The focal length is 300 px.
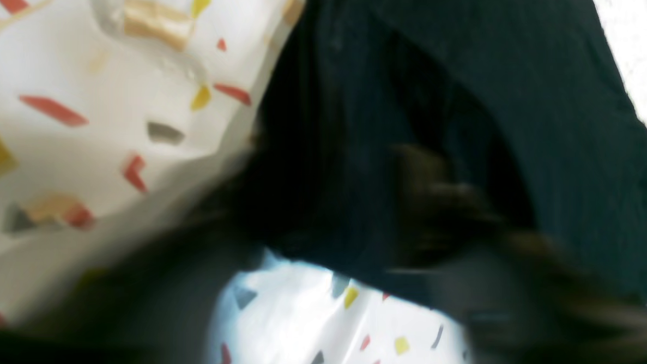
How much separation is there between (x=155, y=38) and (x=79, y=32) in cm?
1.6

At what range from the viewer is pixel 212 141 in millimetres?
73

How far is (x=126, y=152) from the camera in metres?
0.07

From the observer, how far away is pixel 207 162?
0.237ft

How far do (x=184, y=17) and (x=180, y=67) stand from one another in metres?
0.01

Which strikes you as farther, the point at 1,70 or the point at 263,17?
the point at 263,17

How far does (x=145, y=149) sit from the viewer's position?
0.223 ft

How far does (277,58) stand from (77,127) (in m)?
0.05

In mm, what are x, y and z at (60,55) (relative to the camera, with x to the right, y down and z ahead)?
(-62, -30, 72)

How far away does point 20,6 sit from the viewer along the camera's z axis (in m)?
0.07

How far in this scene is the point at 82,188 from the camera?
0.06 meters

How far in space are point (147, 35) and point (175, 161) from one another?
38 millimetres

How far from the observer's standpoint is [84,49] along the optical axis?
74 mm

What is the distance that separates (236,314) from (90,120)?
0.198 feet

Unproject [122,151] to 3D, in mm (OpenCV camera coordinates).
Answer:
(-46, -7, 70)

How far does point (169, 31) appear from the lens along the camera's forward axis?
8.1 centimetres

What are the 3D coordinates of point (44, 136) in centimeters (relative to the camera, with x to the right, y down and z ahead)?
(-6.5, -1.1, 7.1)

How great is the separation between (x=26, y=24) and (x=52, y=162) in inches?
1.24

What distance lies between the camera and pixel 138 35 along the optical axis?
0.08m
